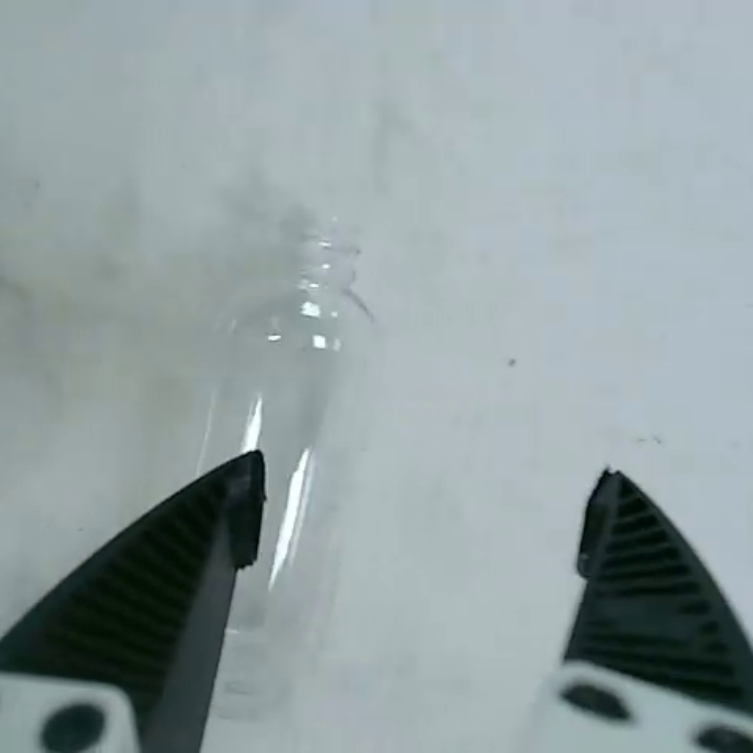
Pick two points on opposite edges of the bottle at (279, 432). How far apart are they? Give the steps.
True size ~ 14.6 cm
Edges: (232, 717), (313, 233)
Apparent size = sqrt((313 - 232)**2 + (717 - 233)**2) = 491 px
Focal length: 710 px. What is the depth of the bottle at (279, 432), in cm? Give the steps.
Distance from the camera = focal length * true size / apparent size = 710 * 14.6 / 491 = 21.1 cm
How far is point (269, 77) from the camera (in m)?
0.205
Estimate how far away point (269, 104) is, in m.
0.205
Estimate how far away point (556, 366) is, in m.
0.222
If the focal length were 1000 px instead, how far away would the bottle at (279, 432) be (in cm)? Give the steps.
Distance from the camera = focal length * true size / apparent size = 1000 * 14.6 / 491 = 29.7 cm
